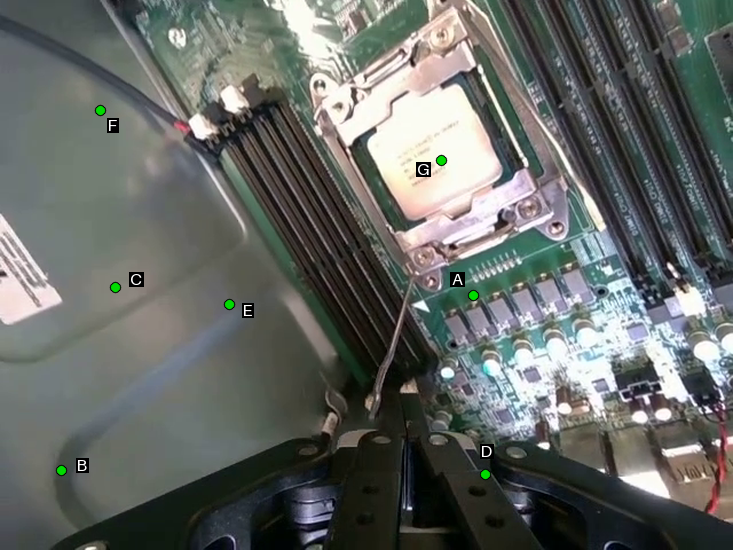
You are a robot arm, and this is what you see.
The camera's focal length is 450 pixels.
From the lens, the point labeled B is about 4.5 inches away.
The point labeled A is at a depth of 7.7 inches.
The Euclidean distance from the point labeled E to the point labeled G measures 4.1 inches.
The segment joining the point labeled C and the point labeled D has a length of 5.0 inches.
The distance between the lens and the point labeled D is 3.5 inches.
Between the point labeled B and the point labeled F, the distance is 5.0 inches.
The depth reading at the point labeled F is 6.7 inches.
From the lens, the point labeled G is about 6.7 inches away.
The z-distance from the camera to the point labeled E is 7.4 inches.
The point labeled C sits 5.8 inches from the camera.
